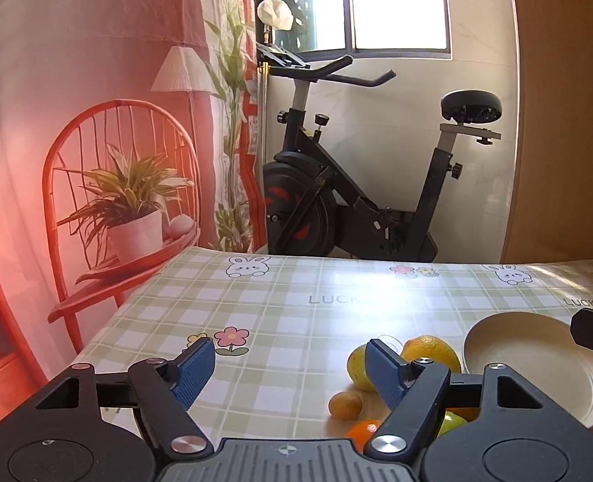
How far from the camera would you say the exercise bike @ (363, 212) is? The exercise bike @ (363, 212) appears at a camera distance of 100.9 cm.
How far from the camera would you say the empty cream plate @ (536, 357) is? The empty cream plate @ (536, 357) appears at a camera distance of 30.5 cm.
How far from the camera would you say the green fruit @ (451, 421) is? The green fruit @ (451, 421) appears at a camera distance of 20.9 cm.
How far from the camera would you say the orange-yellow lemon @ (432, 349) is? The orange-yellow lemon @ (432, 349) appears at a camera distance of 27.4 cm.
How far from the camera would you say the small brown fruit @ (344, 405) is? The small brown fruit @ (344, 405) appears at a camera distance of 26.2 cm.
How far from the camera would you say the table @ (295, 303) is? The table @ (295, 303) appears at a camera distance of 45.5 cm.
Distance from the exercise bike @ (363, 212) to pixel (247, 339)? From pixel (247, 339) to the exercise bike @ (363, 212) it is 70.7 cm.
